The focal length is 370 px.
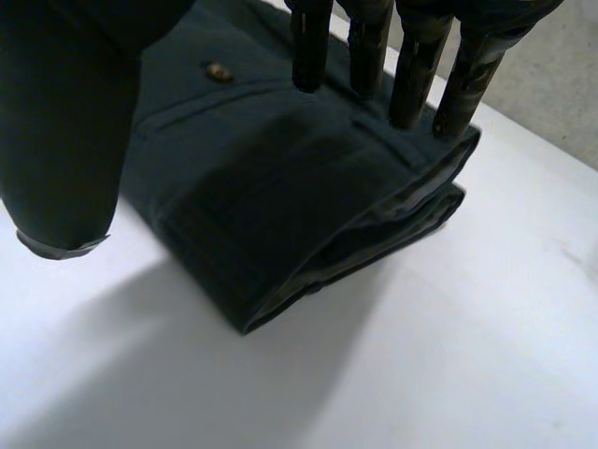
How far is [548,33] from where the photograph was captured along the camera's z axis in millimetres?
559

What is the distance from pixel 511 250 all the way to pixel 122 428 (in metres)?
0.285

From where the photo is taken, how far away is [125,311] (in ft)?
0.452

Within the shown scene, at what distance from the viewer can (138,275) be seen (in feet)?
0.495

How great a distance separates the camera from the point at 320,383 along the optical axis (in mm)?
147

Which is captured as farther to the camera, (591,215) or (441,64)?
(441,64)

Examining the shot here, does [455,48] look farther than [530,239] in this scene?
Yes

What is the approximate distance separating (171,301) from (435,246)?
177 mm

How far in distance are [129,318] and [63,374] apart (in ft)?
0.089

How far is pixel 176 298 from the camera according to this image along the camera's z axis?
0.150m

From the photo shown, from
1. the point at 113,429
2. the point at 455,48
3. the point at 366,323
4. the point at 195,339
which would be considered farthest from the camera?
the point at 455,48

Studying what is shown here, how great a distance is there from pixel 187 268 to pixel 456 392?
13.5 cm

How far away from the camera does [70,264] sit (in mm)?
143

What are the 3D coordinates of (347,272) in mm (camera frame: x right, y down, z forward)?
(28, 28, 200)

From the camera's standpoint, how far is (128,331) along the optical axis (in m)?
0.133

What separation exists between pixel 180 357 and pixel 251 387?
28 mm

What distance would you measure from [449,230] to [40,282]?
249 mm

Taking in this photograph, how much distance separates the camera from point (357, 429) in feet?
0.457

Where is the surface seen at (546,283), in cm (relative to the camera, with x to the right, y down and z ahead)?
(18.5, 4.6, 27.0)

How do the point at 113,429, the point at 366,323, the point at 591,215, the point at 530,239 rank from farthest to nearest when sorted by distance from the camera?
the point at 591,215
the point at 530,239
the point at 366,323
the point at 113,429

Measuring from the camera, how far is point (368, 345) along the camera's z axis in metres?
0.169

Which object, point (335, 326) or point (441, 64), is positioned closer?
point (335, 326)

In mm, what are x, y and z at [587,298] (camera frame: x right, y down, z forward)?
(220, 58, 275)
